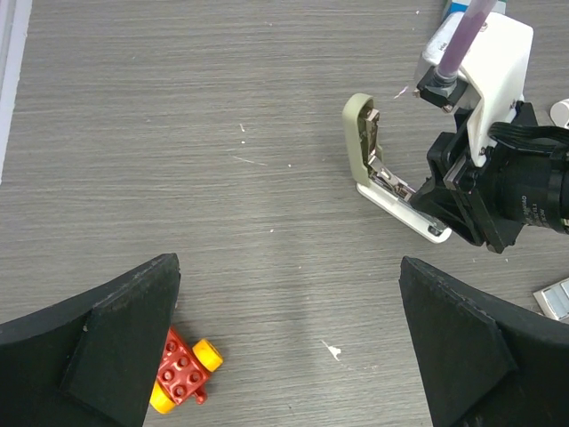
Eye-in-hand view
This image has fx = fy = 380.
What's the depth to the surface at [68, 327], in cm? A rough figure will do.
8 cm.

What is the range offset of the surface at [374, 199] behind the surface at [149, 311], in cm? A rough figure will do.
26 cm.

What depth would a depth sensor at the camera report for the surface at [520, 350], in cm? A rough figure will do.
7 cm.

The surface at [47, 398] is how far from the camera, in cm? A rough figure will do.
7 cm.

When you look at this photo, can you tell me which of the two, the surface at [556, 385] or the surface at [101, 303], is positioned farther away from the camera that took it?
The surface at [101, 303].

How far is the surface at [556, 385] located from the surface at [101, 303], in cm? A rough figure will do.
9 cm.

